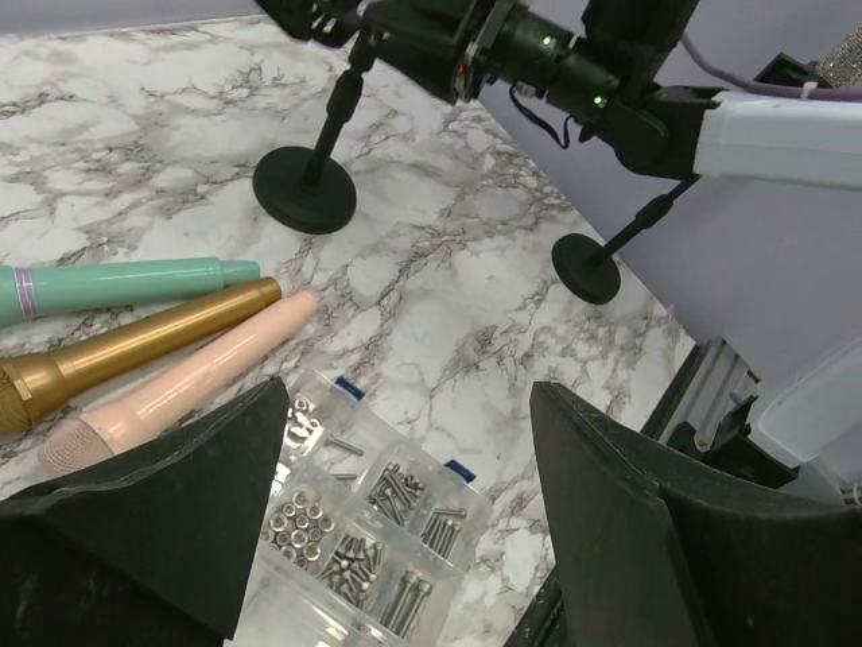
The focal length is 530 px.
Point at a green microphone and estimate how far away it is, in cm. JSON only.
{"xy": [34, 293], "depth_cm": 36.4}
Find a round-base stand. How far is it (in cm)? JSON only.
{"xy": [321, 208], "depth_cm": 54.8}
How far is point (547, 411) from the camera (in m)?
0.133
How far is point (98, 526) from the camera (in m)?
0.064
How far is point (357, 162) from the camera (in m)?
0.626
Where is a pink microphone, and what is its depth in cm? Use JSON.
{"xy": [105, 430], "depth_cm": 33.3}
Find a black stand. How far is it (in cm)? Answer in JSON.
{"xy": [303, 188], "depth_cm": 54.8}
